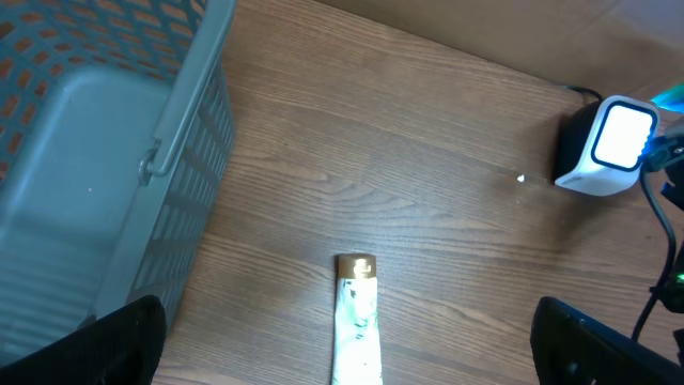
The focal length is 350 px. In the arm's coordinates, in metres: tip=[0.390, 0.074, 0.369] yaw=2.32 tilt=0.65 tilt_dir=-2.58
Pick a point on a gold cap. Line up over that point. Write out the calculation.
Gold cap: pixel (355, 265)
Going straight down, the gripper lands at: (303, 269)
Error right in the image: about 0.063 m
Error up in the image: about 0.006 m
Image right, in the arm's axes = (cos(yaw), sin(yaw)) = (cos(2.32), sin(2.32)) = (-0.681, 0.732)
Image up, in the arm's axes = (-sin(yaw), cos(yaw)) = (-0.732, -0.681)
Move = error right * image right + error up * image up = 0.063 * (-0.681, 0.732) + 0.006 * (-0.732, -0.681) = (-0.047, 0.042) m
Target = tip + move = (0.390, 0.074) + (-0.047, 0.042) = (0.343, 0.116) m
Length of the move = sqrt((-0.047)^2 + 0.042^2) = 0.063 m
Lined up before moving (within 0.02 m)? 0.063 >= 0.02, so no
